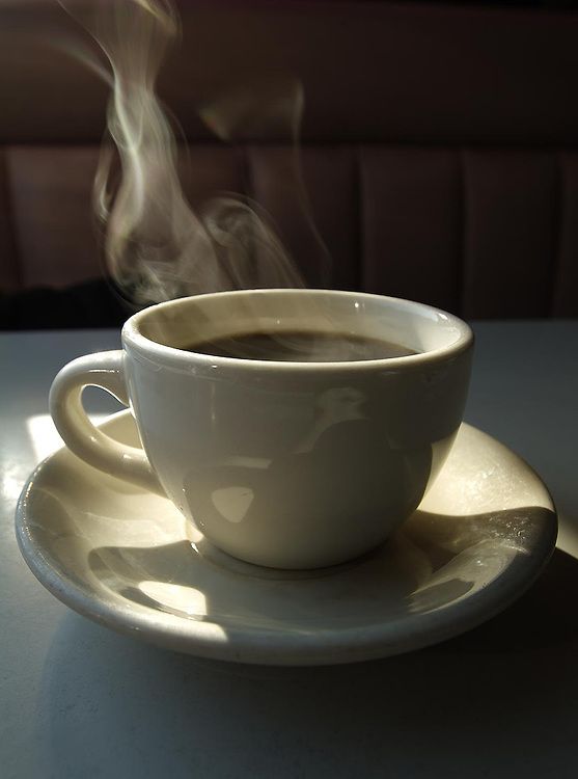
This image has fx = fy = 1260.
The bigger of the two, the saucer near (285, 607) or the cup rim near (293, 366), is the saucer.
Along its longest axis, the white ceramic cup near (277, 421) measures 4.3 inches.
